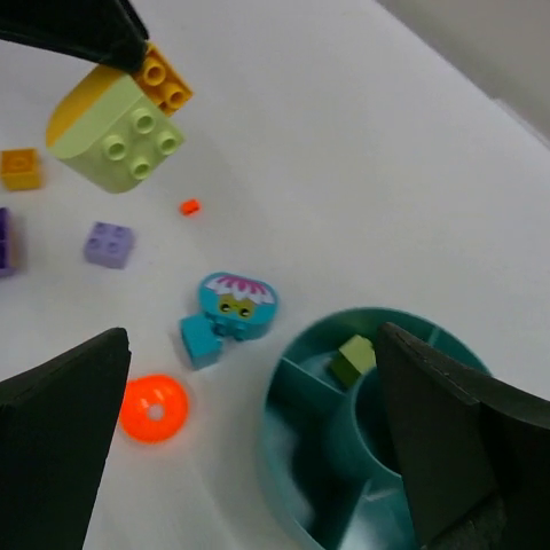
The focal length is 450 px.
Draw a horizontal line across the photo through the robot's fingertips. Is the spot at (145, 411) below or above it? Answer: Below.
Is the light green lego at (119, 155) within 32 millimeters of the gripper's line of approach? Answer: No.
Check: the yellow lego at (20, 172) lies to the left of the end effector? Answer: Yes.
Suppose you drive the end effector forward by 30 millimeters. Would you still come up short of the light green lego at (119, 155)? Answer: Yes.
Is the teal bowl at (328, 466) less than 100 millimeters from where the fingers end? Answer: No.
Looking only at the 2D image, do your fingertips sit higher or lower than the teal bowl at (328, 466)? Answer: Higher.
